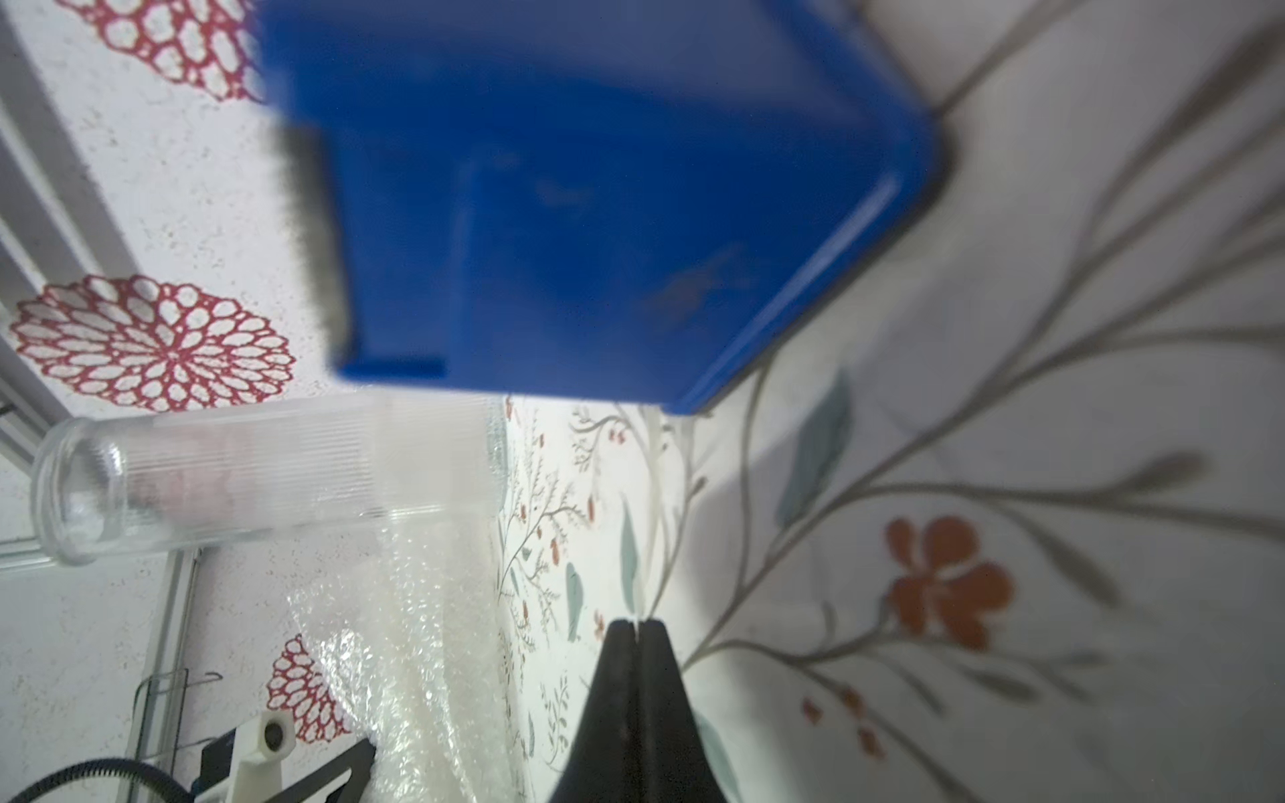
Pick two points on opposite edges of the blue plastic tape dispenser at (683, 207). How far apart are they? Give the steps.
True span: about 6.1 cm
Endpoints: (332, 207), (918, 207)
Span in the image = 918 - 332 = 586 px
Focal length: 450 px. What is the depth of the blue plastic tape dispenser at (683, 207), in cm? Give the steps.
Depth = focal length * true span / span in the image = 450 * 6.1 / 586 = 4.7 cm
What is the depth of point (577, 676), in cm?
18.2
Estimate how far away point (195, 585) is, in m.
0.691
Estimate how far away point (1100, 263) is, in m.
0.043
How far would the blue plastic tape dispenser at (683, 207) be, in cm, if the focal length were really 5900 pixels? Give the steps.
Depth = focal length * true span / span in the image = 5900 * 6.1 / 586 = 61.4 cm
